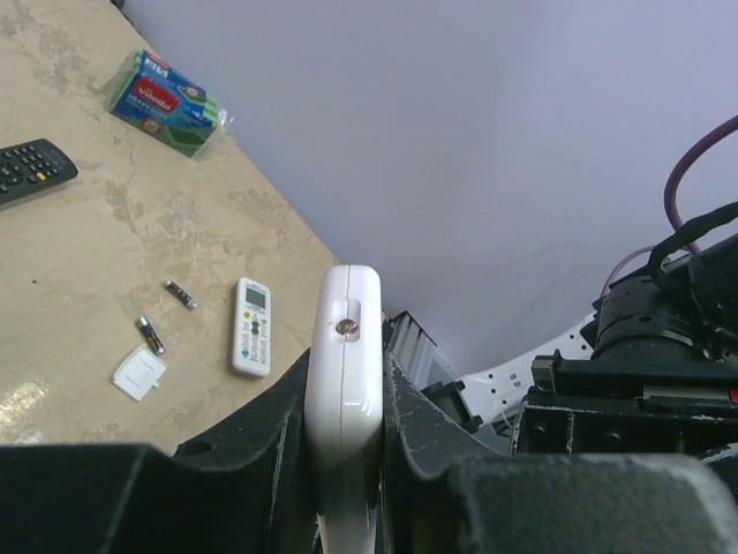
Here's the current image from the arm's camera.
the white remote control at 251,326 width, estimated (centimetres): 5
front-most of the white remote control at 251,326, the long black remote: long black remote
